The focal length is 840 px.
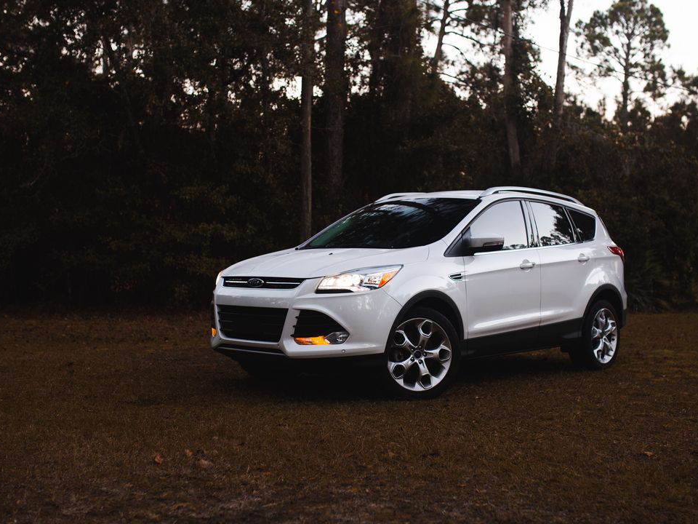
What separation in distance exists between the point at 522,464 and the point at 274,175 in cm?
1309

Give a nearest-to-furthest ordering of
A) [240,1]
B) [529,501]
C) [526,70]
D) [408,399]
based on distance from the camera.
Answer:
[529,501] < [408,399] < [240,1] < [526,70]

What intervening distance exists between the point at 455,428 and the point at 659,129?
29395 millimetres

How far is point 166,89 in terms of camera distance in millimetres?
15838

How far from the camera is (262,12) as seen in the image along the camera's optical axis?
15743mm

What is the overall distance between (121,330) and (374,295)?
837cm

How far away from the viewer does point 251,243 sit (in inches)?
692

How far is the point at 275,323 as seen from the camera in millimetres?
7048

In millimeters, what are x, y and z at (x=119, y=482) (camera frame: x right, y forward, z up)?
(-1300, 4806, -1251)

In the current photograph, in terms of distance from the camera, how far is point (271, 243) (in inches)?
710

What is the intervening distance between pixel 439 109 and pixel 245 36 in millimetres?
6091

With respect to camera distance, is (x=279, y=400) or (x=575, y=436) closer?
(x=575, y=436)

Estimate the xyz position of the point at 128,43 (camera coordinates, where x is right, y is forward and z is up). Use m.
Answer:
(-4.03, 15.47, 3.99)

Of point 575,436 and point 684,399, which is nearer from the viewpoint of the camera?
point 575,436

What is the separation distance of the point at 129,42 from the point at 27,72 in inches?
83.0

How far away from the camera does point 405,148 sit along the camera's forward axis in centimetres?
1946

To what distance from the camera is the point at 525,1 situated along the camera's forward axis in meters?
30.3

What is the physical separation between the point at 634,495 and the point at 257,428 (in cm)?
278

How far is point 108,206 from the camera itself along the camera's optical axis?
17.1 meters

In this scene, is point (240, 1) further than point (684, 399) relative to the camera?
Yes

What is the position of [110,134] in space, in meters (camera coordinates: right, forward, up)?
(-4.74, 16.82, 2.53)

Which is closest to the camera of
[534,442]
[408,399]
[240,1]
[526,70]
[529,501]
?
[529,501]

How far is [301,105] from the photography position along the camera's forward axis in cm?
1815
